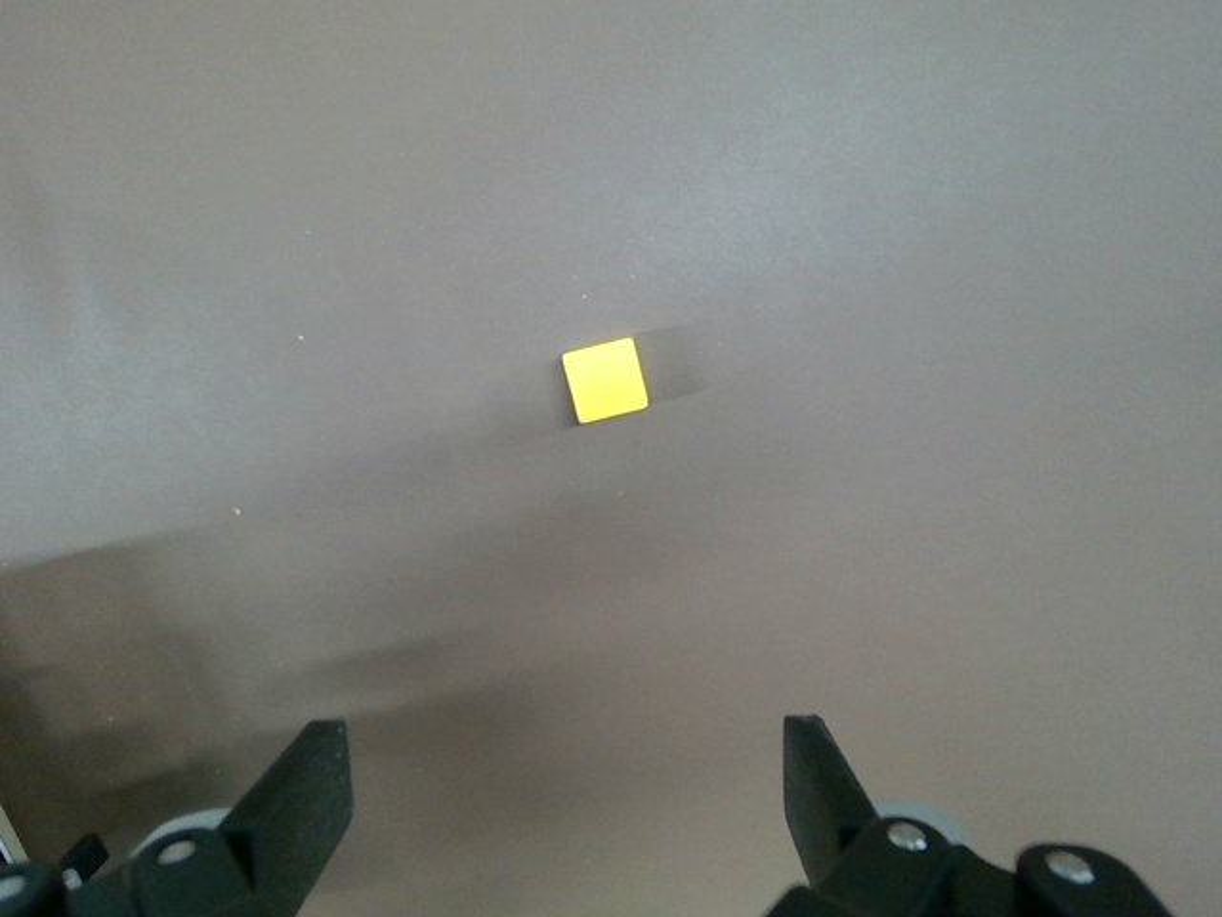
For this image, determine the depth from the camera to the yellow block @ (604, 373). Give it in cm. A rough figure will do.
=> The depth is 51 centimeters.
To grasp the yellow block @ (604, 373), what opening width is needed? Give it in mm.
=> It measures about 49 millimeters.
